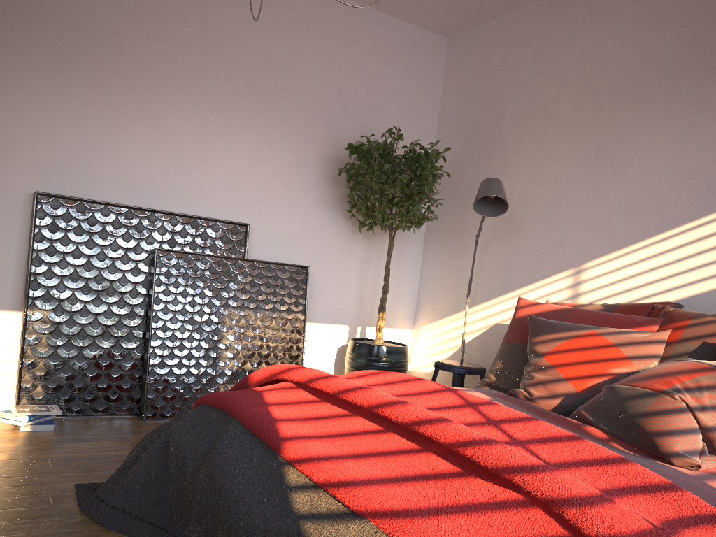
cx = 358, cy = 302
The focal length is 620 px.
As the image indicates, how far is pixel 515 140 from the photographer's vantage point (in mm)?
4129

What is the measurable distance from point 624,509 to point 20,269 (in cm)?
334

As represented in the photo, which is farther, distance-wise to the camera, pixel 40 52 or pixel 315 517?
pixel 40 52

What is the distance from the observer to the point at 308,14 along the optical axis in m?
4.21

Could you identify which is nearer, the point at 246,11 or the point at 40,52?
the point at 40,52

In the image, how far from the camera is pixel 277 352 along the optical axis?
4061 millimetres

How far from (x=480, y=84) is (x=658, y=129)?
1.55 meters

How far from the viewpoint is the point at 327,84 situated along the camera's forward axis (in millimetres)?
4333

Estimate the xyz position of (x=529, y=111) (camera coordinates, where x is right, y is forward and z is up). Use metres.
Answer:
(1.12, 4.04, 1.25)

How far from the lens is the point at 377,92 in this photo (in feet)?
14.9

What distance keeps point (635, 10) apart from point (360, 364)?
8.65 feet

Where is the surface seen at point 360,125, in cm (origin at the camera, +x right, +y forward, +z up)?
(2, 450, 129)

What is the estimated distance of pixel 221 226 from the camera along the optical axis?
3942mm

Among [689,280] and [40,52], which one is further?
[40,52]

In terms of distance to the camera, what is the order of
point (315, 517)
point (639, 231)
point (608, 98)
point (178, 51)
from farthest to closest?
point (178, 51), point (608, 98), point (639, 231), point (315, 517)

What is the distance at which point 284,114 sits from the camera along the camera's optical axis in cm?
418

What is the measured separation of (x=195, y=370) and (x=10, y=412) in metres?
1.00

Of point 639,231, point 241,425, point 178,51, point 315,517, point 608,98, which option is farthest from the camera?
point 178,51

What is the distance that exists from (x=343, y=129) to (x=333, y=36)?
0.64m

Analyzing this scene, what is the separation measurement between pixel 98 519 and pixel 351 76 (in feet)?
11.1

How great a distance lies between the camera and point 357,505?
137cm

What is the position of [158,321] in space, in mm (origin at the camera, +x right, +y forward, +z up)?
(-1180, 3661, -115)

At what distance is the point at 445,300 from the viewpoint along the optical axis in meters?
4.61
